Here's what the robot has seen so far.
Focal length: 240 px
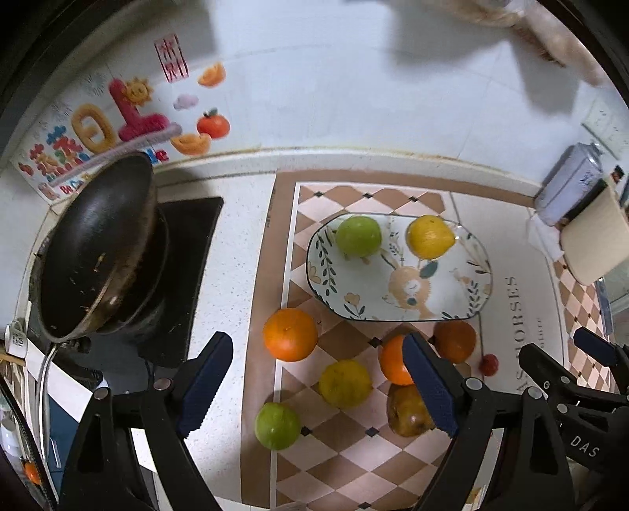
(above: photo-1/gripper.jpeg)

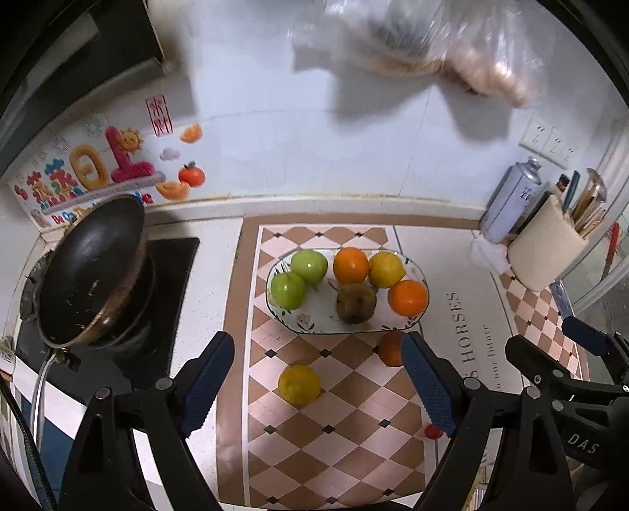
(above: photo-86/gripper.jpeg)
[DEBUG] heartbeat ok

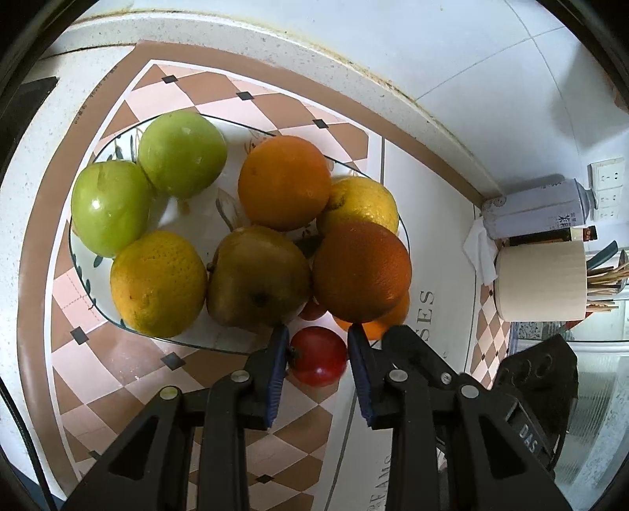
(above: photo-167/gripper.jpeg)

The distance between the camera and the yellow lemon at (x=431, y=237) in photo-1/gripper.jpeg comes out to 28.4 cm.
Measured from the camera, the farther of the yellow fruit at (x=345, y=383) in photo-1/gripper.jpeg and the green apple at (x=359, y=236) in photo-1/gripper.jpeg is the green apple.
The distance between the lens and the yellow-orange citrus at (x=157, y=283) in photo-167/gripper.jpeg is 9.3 cm.
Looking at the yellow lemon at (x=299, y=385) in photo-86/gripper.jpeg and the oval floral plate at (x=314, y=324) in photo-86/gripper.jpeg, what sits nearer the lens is the yellow lemon.
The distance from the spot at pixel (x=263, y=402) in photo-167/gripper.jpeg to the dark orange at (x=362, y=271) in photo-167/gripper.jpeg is 6.8 cm.
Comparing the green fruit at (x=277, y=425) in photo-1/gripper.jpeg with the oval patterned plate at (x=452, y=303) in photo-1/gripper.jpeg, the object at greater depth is the oval patterned plate.
